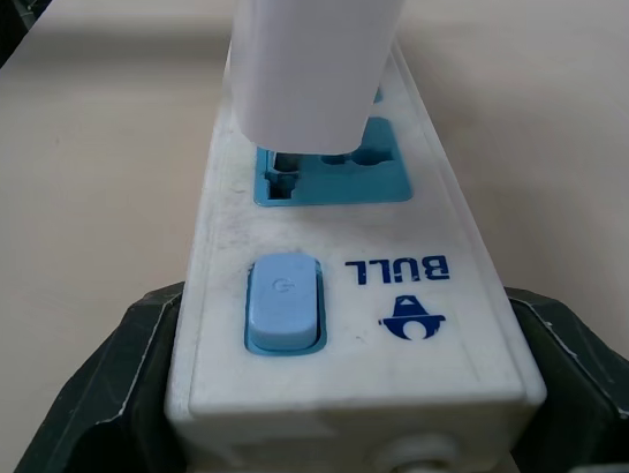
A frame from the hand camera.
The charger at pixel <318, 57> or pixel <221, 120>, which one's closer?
The charger at pixel <318, 57>.
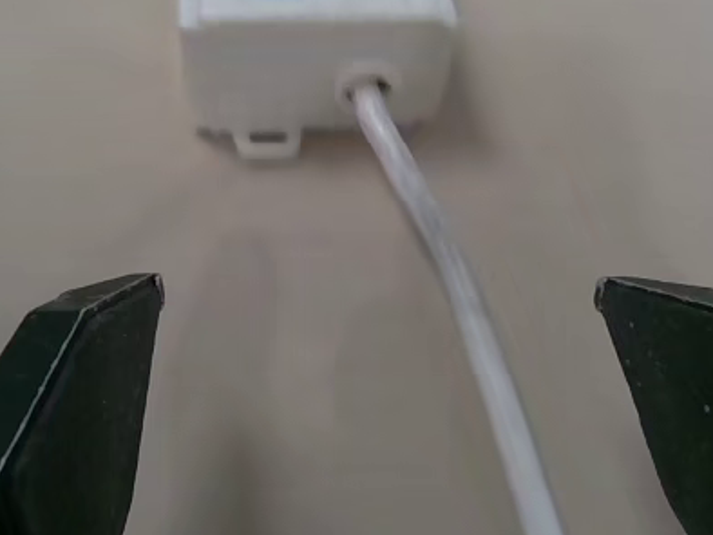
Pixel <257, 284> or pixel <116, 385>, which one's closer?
Pixel <116, 385>.
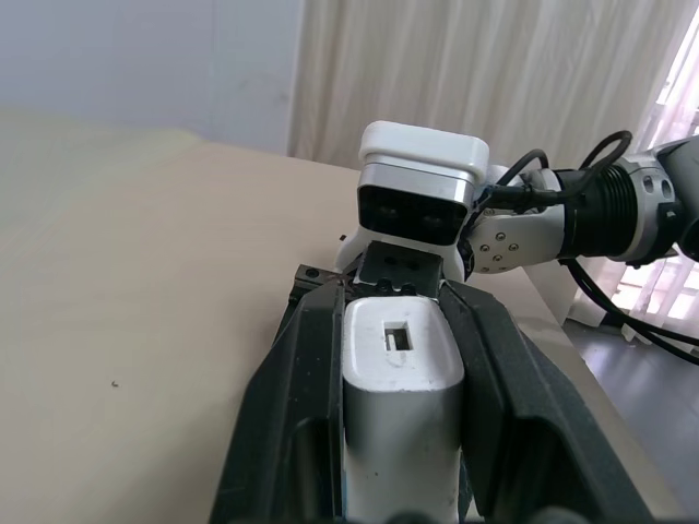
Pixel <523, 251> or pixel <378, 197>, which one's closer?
Pixel <378, 197>.
